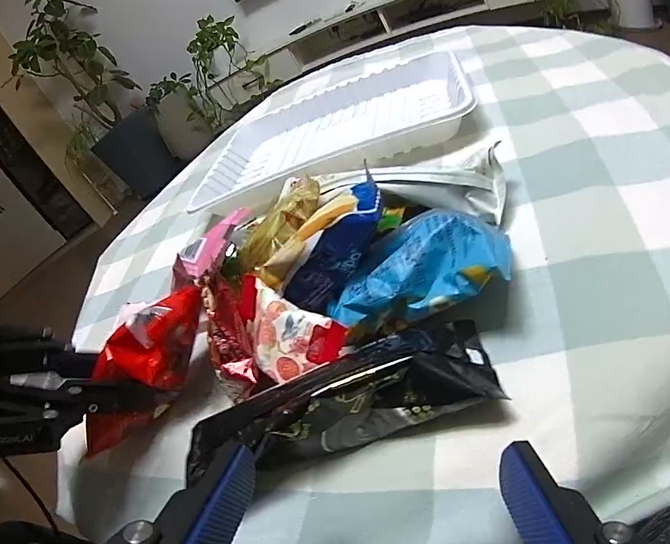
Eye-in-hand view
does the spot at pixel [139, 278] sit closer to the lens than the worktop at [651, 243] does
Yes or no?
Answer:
no
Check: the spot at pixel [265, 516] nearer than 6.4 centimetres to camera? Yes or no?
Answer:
no
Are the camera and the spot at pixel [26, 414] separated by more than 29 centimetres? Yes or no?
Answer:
no
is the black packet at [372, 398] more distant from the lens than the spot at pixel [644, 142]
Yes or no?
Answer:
no
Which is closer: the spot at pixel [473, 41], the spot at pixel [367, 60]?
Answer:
the spot at pixel [473, 41]
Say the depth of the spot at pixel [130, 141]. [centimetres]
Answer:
230.9 centimetres
